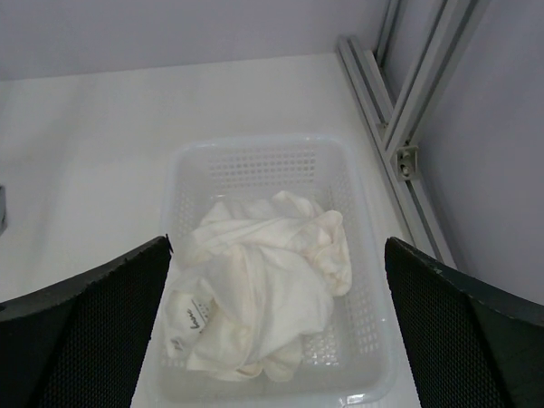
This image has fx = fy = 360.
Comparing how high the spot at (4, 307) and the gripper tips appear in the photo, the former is lower.
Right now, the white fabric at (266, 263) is 11.5 in from the gripper tips.
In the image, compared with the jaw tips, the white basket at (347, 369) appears lower.
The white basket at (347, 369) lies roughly 14.5 in from the fingertips.
